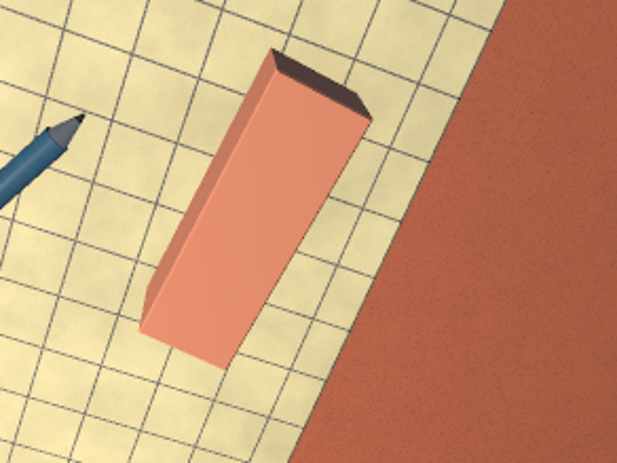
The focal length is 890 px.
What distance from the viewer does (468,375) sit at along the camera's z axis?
1380 millimetres

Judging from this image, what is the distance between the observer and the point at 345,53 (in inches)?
18.02

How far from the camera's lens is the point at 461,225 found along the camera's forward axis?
129.2 centimetres

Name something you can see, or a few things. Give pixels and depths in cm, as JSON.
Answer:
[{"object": "block", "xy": [252, 208], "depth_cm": 42.0}, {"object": "marker", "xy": [5, 184], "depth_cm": 44.9}]

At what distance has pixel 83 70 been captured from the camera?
1.470 ft
